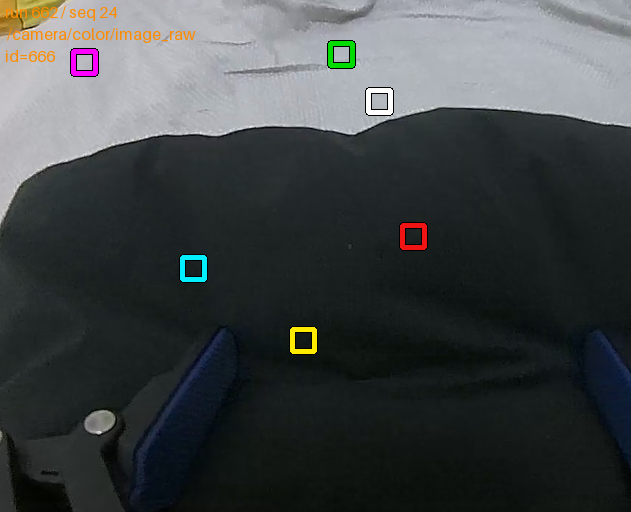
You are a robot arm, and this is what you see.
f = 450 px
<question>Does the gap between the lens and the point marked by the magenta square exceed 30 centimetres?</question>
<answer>yep</answer>
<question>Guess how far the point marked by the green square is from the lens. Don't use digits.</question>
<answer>forty-three centimetres</answer>
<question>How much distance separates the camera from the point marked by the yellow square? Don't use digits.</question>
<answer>twelve centimetres</answer>
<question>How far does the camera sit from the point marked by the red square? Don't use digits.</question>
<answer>twelve centimetres</answer>
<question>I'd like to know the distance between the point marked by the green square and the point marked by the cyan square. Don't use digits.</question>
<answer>thirty-seven centimetres</answer>
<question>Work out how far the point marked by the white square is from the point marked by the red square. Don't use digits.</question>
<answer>thirty centimetres</answer>
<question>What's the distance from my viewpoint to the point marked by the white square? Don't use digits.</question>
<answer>thirty-nine centimetres</answer>
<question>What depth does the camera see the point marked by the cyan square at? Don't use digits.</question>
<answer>thirteen centimetres</answer>
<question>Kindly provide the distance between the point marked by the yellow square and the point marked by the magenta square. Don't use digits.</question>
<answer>forty-six centimetres</answer>
